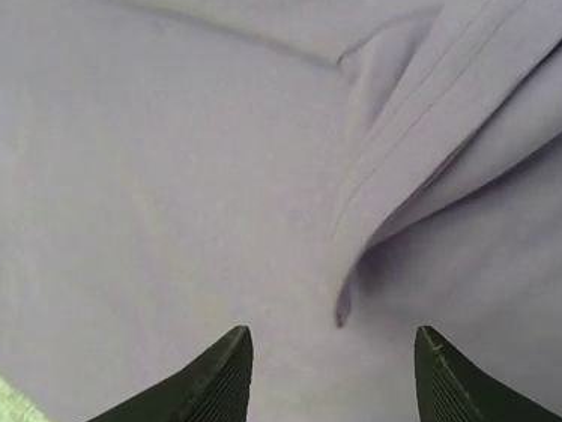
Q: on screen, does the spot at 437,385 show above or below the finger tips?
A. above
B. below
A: B.
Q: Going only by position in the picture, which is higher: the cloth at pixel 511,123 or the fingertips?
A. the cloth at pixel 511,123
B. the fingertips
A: A.
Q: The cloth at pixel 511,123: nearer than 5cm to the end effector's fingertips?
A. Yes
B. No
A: B.
